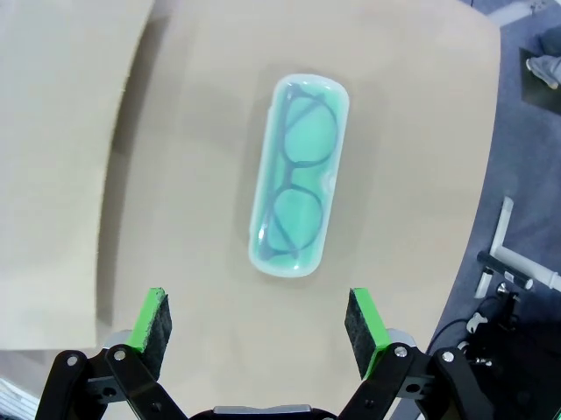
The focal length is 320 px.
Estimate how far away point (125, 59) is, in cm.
20.7
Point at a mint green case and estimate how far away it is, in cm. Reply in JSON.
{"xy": [308, 111], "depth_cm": 23.3}
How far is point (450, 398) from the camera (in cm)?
7.4
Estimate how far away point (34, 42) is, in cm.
15.6
